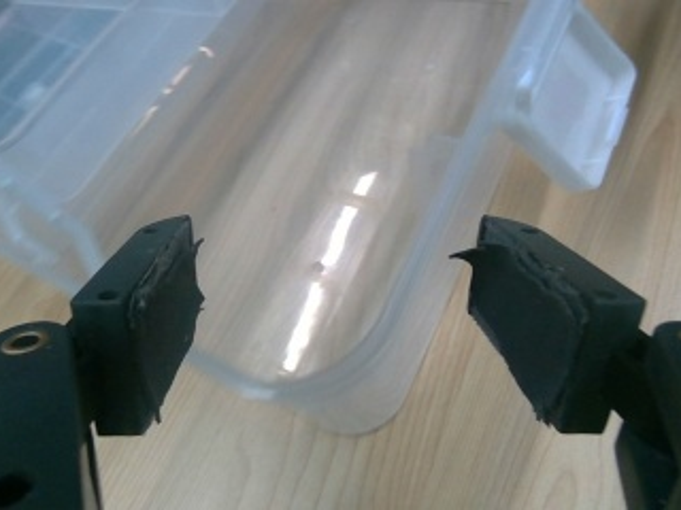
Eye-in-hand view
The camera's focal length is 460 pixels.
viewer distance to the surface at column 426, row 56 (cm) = 32.0
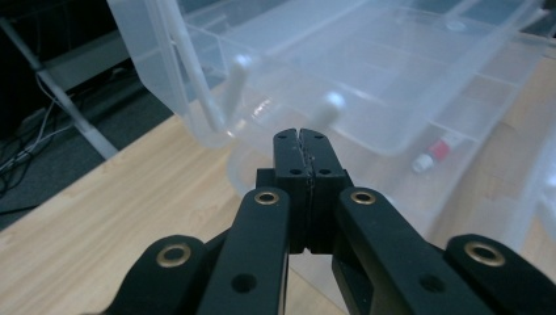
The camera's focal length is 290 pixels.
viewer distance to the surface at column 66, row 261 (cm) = 29.1
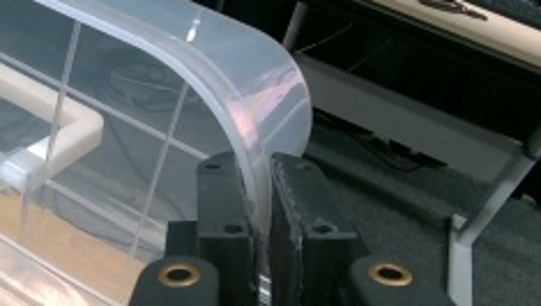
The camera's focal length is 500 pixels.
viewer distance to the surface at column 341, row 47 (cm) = 178.0
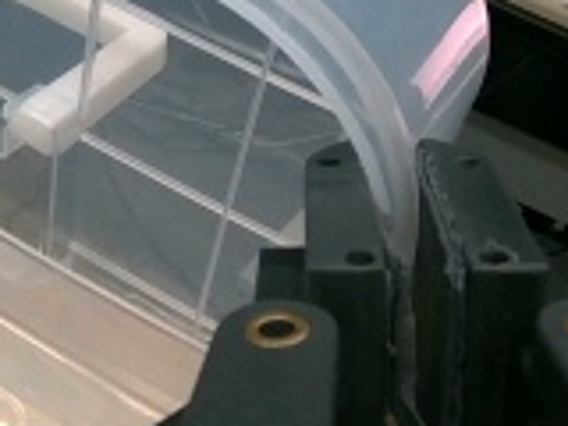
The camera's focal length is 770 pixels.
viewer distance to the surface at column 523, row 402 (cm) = 7.9
